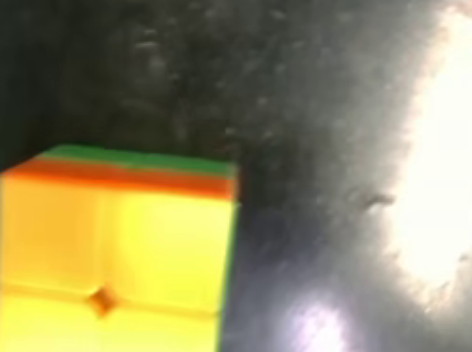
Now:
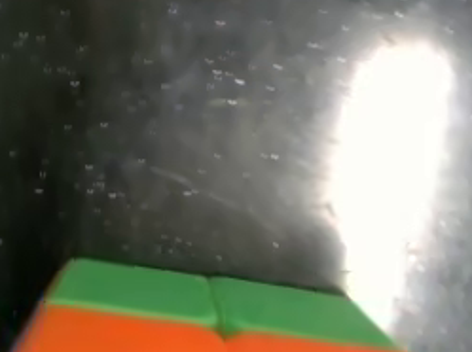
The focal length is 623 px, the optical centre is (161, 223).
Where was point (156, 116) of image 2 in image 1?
[93, 56]
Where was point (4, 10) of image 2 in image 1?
out of view
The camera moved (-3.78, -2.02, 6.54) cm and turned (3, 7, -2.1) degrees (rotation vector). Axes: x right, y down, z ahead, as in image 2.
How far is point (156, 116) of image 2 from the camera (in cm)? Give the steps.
Same point in image 1: (93, 56)
Lens distortion: small
Without the rotation = (93, 56) rotated by (-3, -7, 2.1) degrees = (22, 84)
Shift in x = 22 - 156 = -134 px
Pixels from centre = 22 - 161 = -139 px
Depth = (focal length * move right - pixels from centre * move ahead) / shift = (623 * (-3.78) - (-139) * 6.54) / (-134) = (-2354.94 - (-909.06)) / (-134) = -1445.88 / (-134) = 10.8 cm
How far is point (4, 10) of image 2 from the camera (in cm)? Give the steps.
Same point in image 1: out of view, so can't triangulate
Estimated depth: about 10.5 cm
